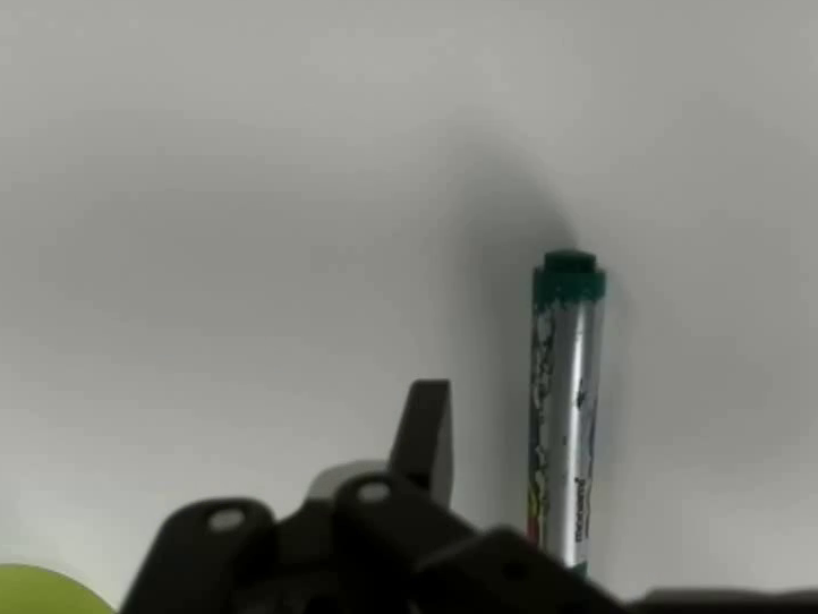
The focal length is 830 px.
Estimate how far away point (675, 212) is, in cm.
23.1
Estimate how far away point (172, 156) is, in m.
0.24
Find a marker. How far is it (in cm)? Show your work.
Position in the image: (570, 410)
Opposite edges: (529, 408), (596, 413)
Size in the image = sqrt((596 - 529)**2 + (413 - 408)**2) = 67 px
True size ~ 1.8 cm
Depth = focal length * true size / size in the image = 830 * 1.8 / 67 = 22.3 cm
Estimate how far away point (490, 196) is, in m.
0.23
